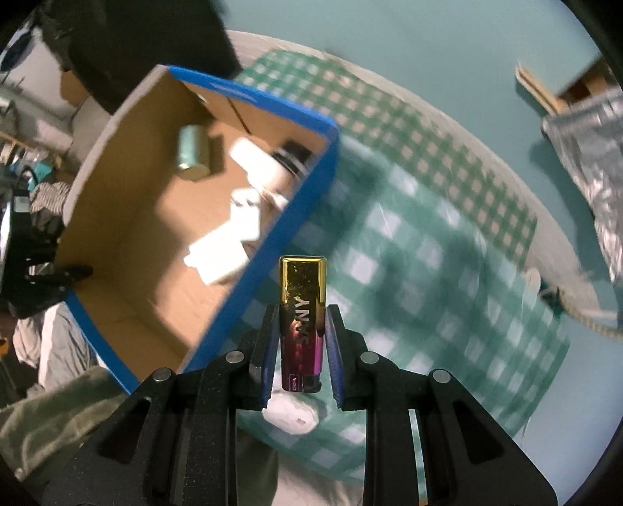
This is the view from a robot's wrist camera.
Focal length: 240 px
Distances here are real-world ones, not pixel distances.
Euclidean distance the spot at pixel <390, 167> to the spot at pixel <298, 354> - 241mm.
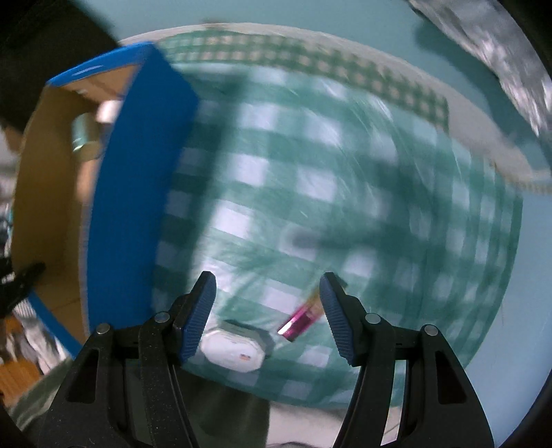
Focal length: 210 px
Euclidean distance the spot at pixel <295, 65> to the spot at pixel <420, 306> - 326mm.
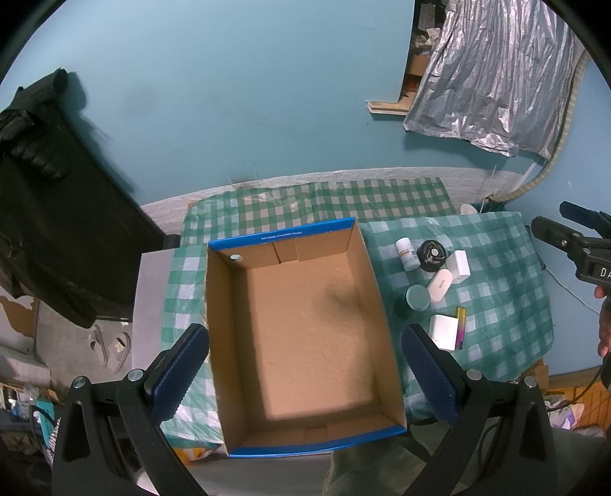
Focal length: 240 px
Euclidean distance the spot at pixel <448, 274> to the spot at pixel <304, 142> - 639mm.
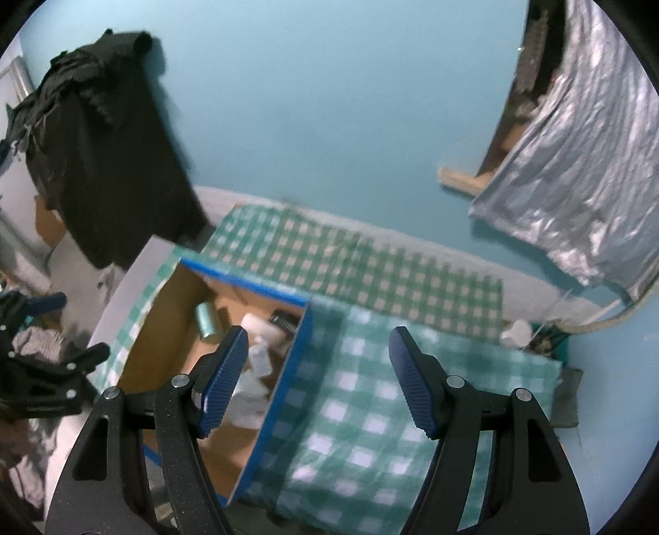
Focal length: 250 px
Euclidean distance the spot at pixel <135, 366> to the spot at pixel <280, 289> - 296mm.
